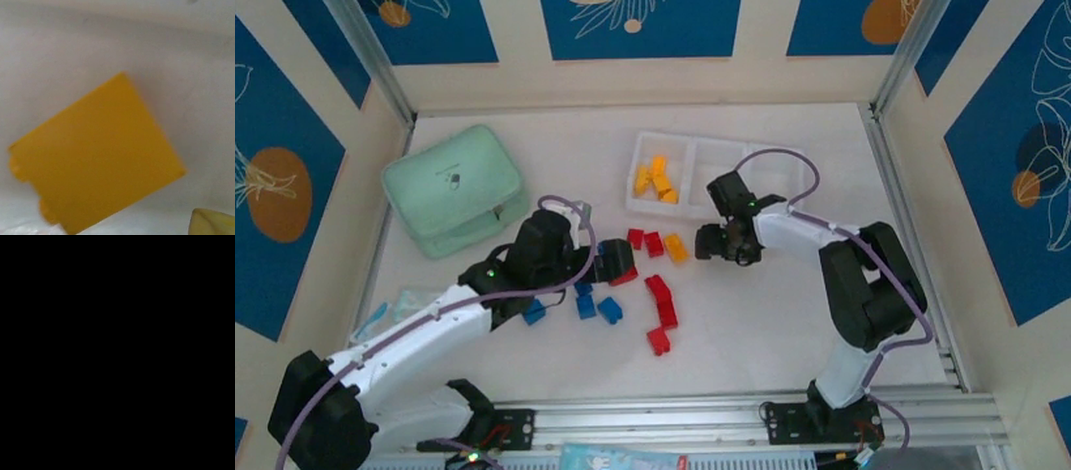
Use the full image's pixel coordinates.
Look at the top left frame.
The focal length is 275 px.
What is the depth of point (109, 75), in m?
0.099
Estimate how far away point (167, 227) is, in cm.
10.6
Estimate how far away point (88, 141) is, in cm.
7.2
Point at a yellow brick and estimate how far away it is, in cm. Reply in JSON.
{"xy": [98, 152], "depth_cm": 7.2}
